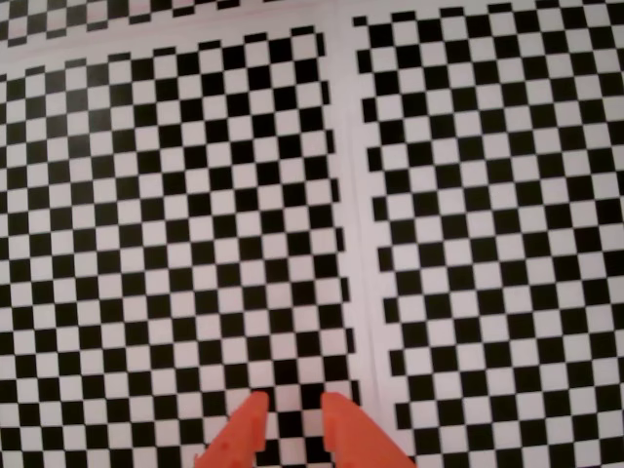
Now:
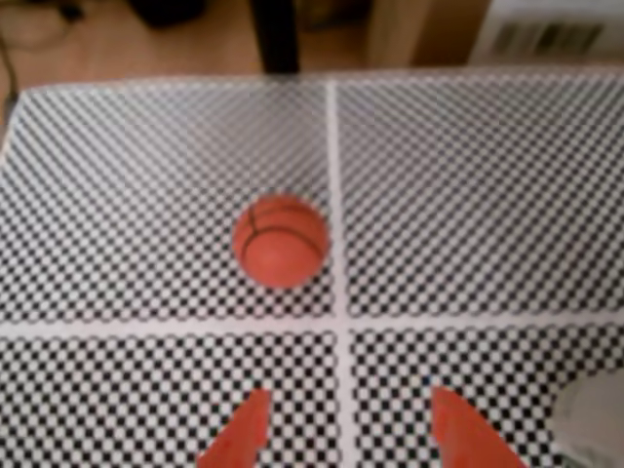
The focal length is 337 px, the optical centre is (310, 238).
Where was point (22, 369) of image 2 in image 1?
out of view
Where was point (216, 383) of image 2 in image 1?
[58, 169]
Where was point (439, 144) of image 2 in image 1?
out of view
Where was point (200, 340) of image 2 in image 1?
[14, 84]
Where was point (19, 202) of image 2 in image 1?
out of view
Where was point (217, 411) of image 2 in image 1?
[67, 226]
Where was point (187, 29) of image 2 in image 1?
out of view
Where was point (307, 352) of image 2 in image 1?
[260, 82]
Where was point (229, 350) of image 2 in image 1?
[78, 96]
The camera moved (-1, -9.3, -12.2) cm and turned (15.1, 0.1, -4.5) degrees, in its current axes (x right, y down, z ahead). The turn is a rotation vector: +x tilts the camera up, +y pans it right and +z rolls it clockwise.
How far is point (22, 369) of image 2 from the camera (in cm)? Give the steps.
Match in image 1: out of view, so can't triangulate
Depth by eye: about 22.2 cm
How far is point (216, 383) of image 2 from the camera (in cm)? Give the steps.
Match in image 1: (58, 169)
Lens distortion: small
Without the rotation = (58, 169) rotated by (-15.1, -0.1, 4.5) degrees = (66, 240)
Parallax in x = 66 - 216 = -150 px
Pixels from centre = 66 - 310 = -244 px
Depth = (focal length * move right - pixels from centre * move ahead) / parallax = (337 * (-1) - (-244) * (-12.2)) / (-150) = (-337 - 2976.8) / (-150) = -3313.8 / (-150) = 22.1 cm
